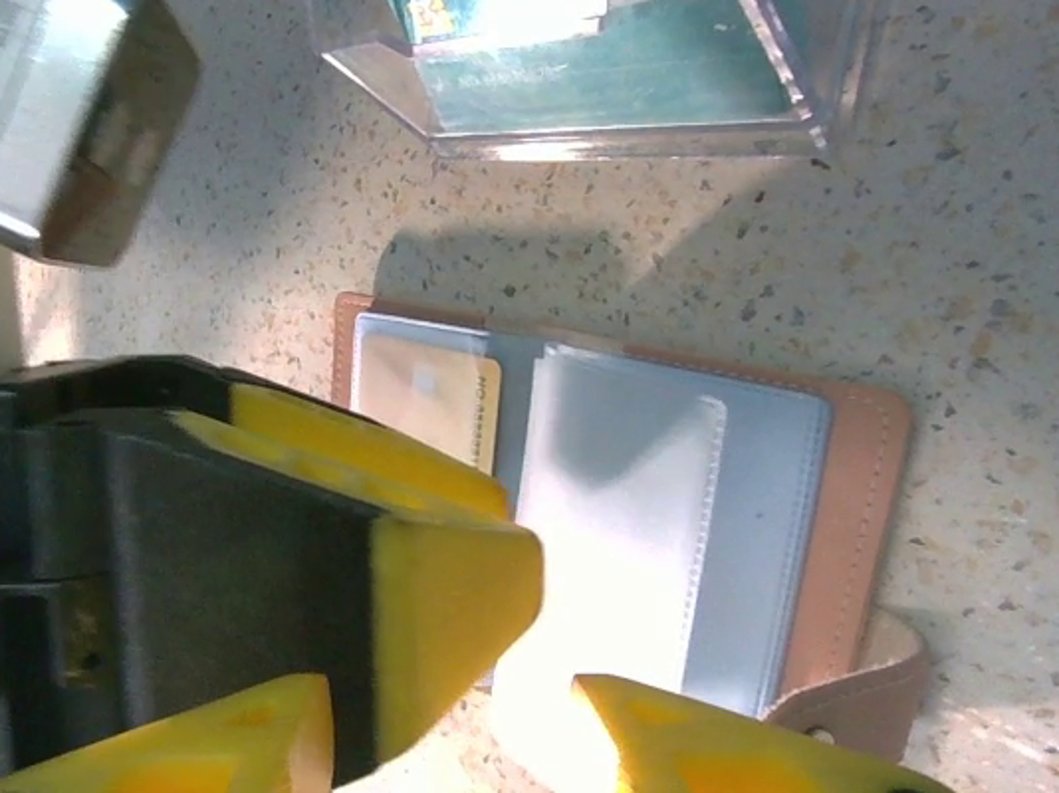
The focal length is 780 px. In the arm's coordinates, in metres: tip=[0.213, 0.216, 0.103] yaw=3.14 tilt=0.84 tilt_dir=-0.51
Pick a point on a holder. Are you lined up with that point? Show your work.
Holder: at (794, 538)
Going straight down, the gripper lands at: (761, 562)
Offset right in the image ≈ 0.007 m
Offset up in the image ≈ 0.006 m
Image right, in the arm's axes = (cos(yaw), sin(yaw)) = (cos(3.14), sin(3.14)) = (-1.000, 0.002)
Image up, in the arm's axes = (-sin(yaw), cos(yaw)) = (-0.002, -1.000)
Move = offset right × image right + offset up × image up = 0.007 × (-1.000, 0.002) + 0.006 × (-0.002, -1.000) = (-0.007, -0.006) m
Target = tip + move = (0.213, 0.216) + (-0.007, -0.006) = (0.206, 0.210) m
Distance to move = √((-0.007)² + (-0.006)²) = 0.009 m
Lined up (within 0.02 m)? 0.009 < 0.02, so yes
